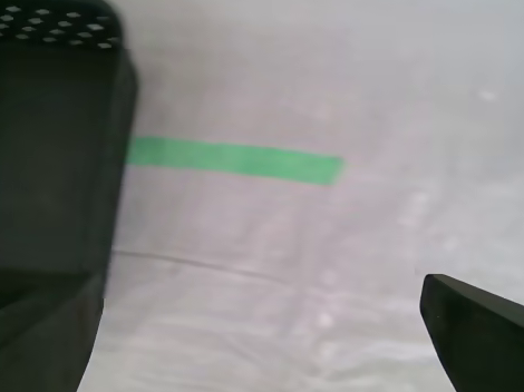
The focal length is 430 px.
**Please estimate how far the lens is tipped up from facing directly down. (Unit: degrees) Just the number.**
9

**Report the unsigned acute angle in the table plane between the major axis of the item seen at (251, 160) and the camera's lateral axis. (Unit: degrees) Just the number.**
6

